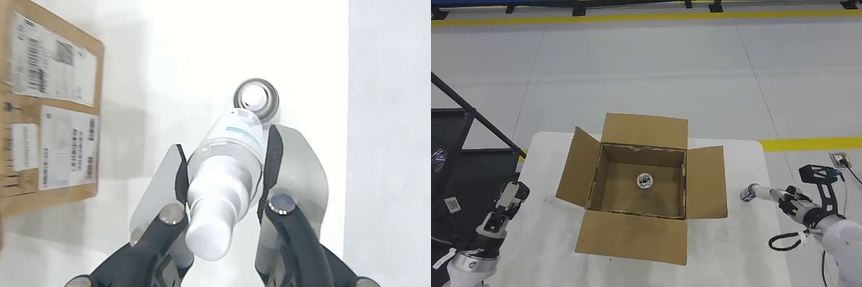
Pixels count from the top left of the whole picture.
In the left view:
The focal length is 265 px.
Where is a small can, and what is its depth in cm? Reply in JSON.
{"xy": [255, 99], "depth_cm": 23.8}
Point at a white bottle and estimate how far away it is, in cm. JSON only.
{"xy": [220, 185], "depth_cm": 9.3}
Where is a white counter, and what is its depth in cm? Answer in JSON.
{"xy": [232, 10], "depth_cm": 34.7}
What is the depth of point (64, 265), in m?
0.41
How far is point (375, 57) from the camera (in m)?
0.83
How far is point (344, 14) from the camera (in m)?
0.32
